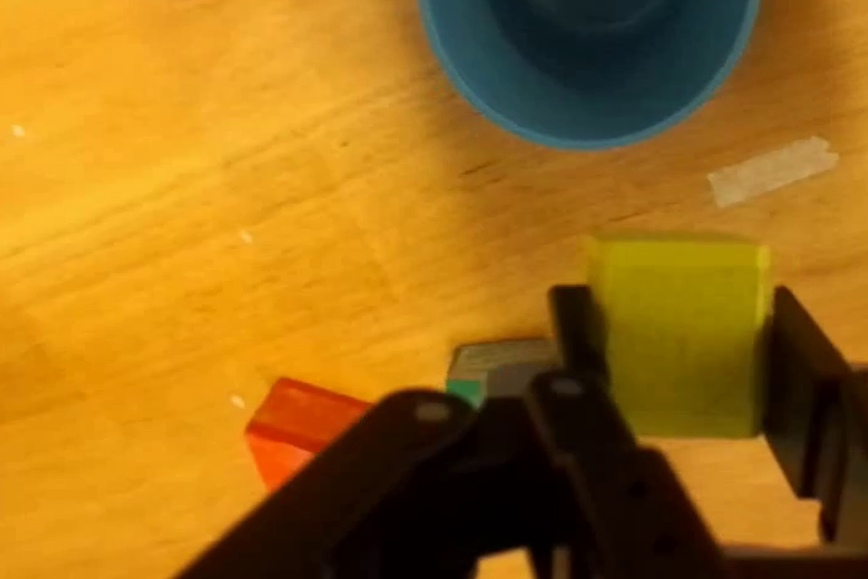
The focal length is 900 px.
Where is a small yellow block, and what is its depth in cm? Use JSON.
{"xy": [679, 285], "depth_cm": 15.0}
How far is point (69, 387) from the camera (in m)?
0.355
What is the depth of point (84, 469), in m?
0.370
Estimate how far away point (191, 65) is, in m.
0.299
